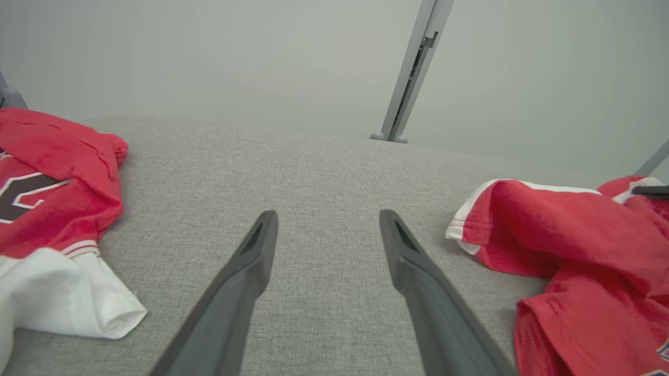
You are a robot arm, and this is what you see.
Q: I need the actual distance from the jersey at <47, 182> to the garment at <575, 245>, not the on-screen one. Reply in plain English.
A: I get 0.394 m.
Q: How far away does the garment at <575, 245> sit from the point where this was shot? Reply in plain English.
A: About 0.168 m from the camera.
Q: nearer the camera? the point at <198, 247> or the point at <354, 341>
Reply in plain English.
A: It looks like the point at <354, 341> is nearer.
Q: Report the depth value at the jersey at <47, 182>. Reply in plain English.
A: Its depth is about 0.193 m.
